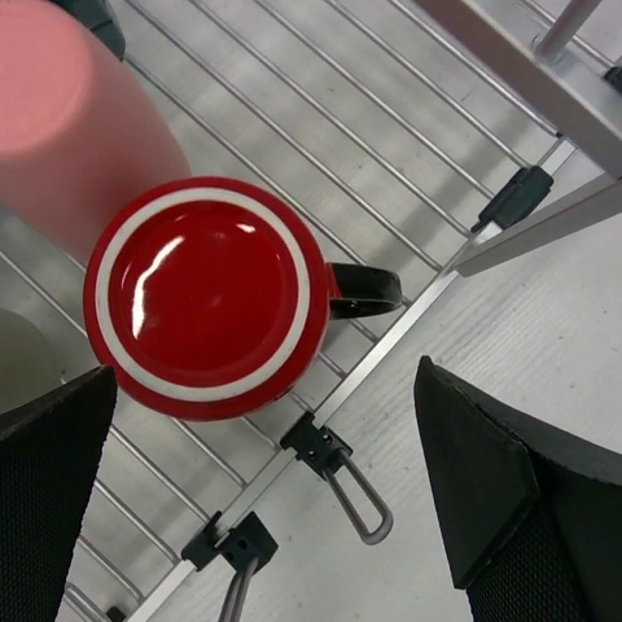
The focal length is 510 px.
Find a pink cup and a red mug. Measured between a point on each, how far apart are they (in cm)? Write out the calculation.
Pink cup: at (38, 110), depth ≈ 14.6 cm
Red mug: at (209, 297), depth ≈ 16.5 cm
Gap across the image ≈ 7.2 cm
Depth gap = 16.5 − 14.6 = 1.9 cm
Total distance = √(gap across the image² + depth gap²) = √(7.2² + 1.9²) = 7.4 cm
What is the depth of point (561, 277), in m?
0.30
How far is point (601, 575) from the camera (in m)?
0.06
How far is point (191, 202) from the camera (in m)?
0.17
